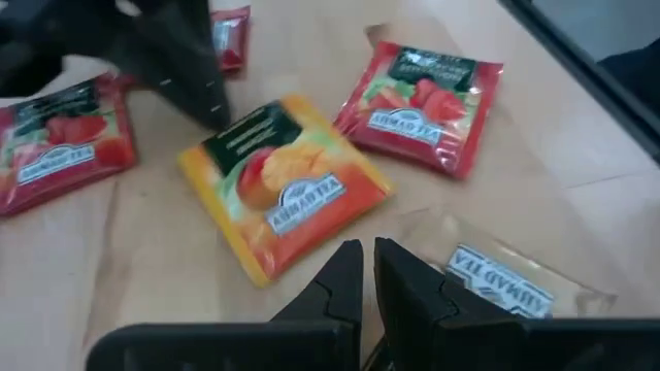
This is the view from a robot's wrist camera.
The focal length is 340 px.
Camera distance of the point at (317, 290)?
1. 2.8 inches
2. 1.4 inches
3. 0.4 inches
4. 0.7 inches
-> 1
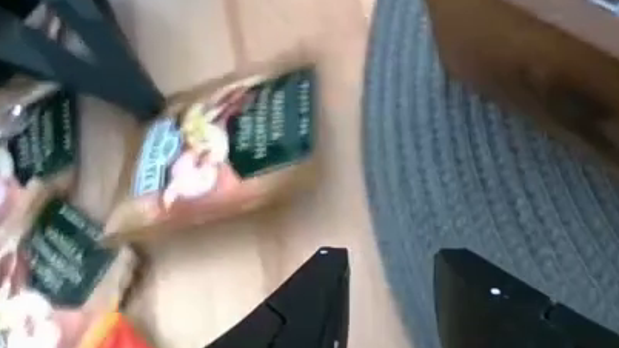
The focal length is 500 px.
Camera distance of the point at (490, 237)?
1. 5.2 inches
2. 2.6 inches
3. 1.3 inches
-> 1
